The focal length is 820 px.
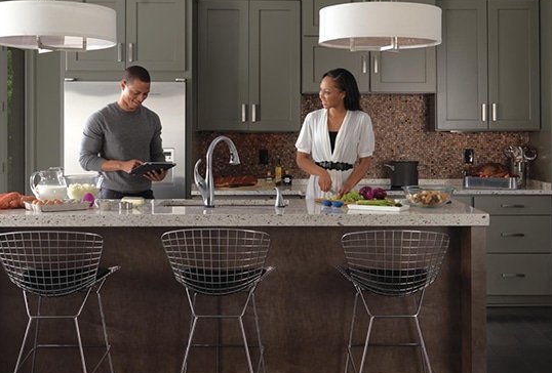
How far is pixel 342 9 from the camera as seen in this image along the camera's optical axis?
12.6ft

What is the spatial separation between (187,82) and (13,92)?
347 cm

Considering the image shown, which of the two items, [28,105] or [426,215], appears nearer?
[426,215]

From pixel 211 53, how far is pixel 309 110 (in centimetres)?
94

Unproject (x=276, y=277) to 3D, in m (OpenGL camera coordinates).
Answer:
(0.00, -0.47, -4.23)

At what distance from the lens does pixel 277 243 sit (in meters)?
4.21

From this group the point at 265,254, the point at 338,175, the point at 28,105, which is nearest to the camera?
the point at 265,254

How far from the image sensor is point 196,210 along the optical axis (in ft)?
13.8

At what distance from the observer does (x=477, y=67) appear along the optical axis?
6421mm

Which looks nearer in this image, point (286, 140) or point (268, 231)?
point (268, 231)

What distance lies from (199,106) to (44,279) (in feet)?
9.45

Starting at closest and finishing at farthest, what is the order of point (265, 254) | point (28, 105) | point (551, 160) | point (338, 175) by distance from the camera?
point (265, 254), point (338, 175), point (551, 160), point (28, 105)

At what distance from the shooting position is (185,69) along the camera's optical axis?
20.3 feet

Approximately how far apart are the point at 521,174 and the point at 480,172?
0.34m

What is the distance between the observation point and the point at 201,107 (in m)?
6.42

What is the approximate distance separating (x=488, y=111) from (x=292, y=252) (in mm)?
2898

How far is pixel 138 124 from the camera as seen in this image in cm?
495

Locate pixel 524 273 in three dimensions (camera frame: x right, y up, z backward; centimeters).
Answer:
(189, -66, -618)

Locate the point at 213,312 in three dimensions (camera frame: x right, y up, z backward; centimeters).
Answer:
(-32, -64, -421)

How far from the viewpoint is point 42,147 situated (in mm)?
9244

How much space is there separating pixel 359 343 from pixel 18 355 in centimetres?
173

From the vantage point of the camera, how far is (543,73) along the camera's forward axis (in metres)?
6.34
